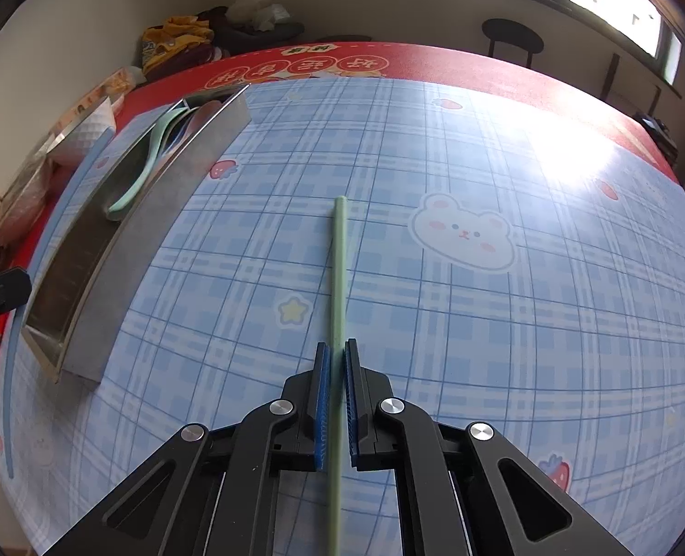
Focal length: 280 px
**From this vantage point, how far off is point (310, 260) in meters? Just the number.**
0.154

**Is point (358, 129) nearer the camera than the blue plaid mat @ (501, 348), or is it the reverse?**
blue plaid mat @ (501, 348)

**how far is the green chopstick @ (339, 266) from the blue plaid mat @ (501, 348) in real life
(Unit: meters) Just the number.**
0.093

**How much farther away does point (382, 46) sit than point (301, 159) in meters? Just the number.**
0.149

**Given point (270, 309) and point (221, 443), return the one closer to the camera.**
point (221, 443)

